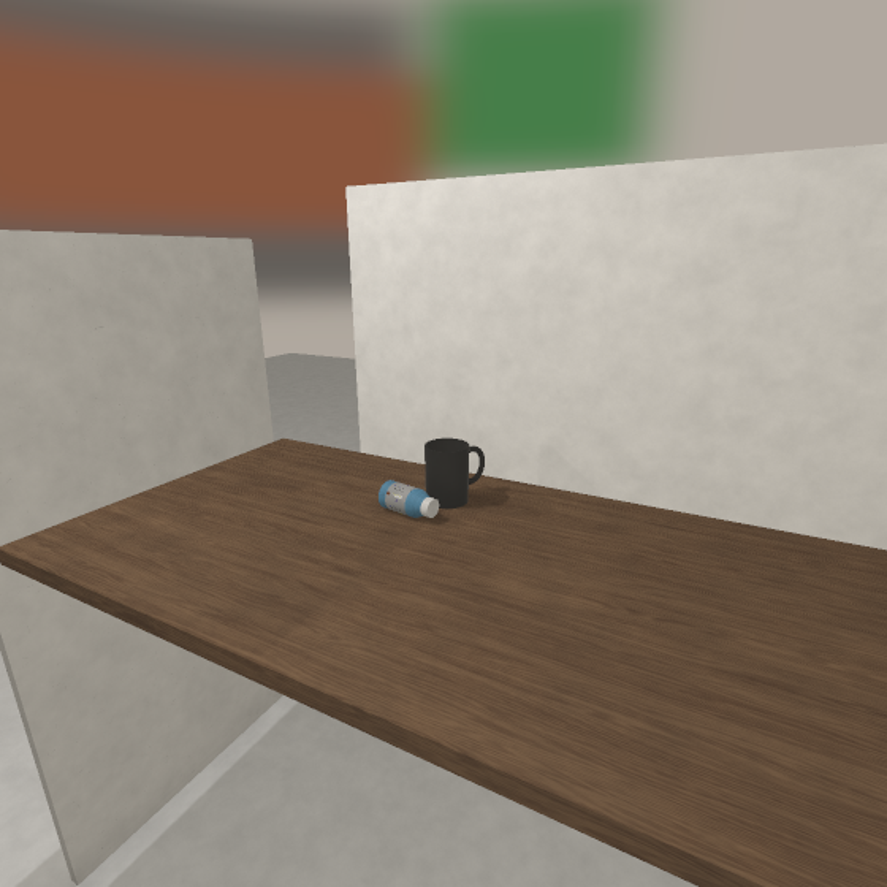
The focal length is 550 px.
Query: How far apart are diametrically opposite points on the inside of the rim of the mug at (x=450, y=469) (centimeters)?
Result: 7.0
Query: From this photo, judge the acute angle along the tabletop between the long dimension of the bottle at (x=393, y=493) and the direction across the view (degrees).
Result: 37
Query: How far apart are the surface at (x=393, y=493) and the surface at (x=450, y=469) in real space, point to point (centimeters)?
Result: 9.8
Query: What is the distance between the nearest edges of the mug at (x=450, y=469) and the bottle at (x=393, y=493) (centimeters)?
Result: 2.0
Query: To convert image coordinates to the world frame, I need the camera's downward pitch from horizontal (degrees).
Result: 18
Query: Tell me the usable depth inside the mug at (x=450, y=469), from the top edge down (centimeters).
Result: 9.2
